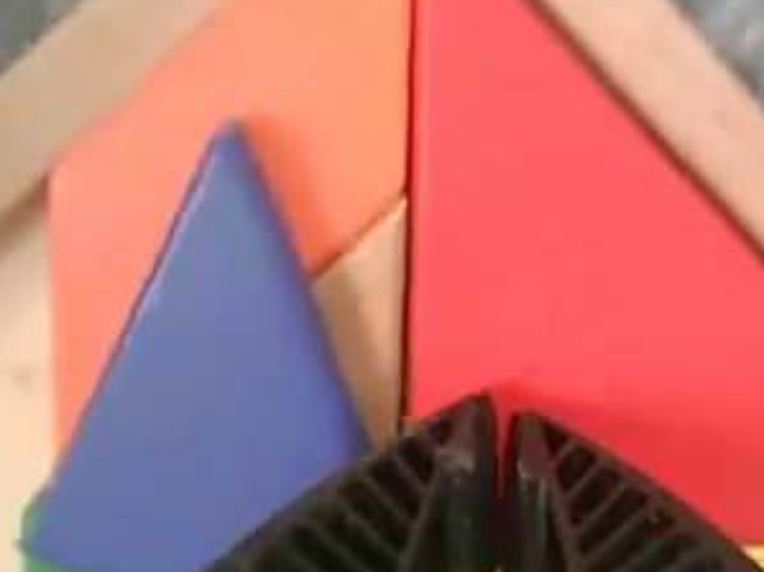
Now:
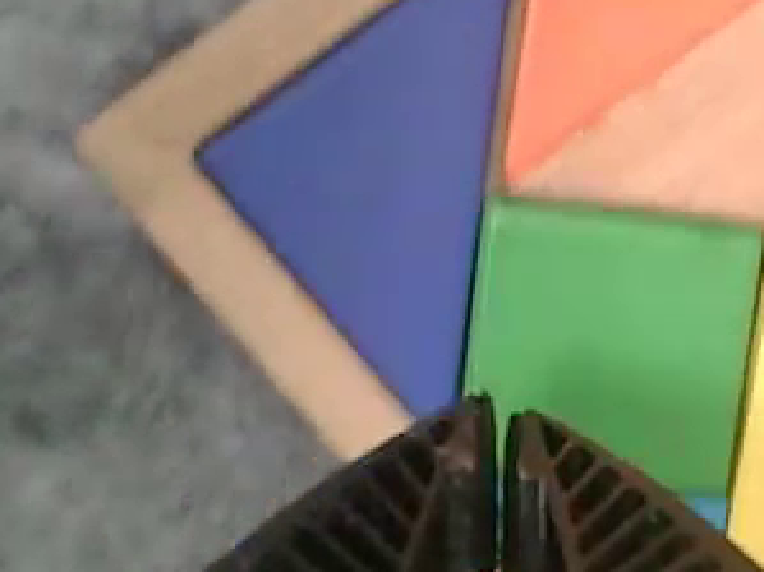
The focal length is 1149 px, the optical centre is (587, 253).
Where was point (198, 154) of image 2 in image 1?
out of view
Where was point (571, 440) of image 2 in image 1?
on the gripper
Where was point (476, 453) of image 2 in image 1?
on the gripper
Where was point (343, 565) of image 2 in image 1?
on the gripper
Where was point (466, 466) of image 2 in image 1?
on the gripper
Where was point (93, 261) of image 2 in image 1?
out of view
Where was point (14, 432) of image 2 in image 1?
out of view
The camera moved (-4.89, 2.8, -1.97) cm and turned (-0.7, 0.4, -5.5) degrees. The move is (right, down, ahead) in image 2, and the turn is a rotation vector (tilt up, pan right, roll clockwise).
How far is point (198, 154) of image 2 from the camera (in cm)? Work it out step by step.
Match in image 1: out of view, so can't triangulate
Estimated depth ≈ 14.0 cm
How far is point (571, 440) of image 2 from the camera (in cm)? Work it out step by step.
Match in image 1: it moves with the camera, so can't triangulate
Estimated depth ≈ 11.5 cm
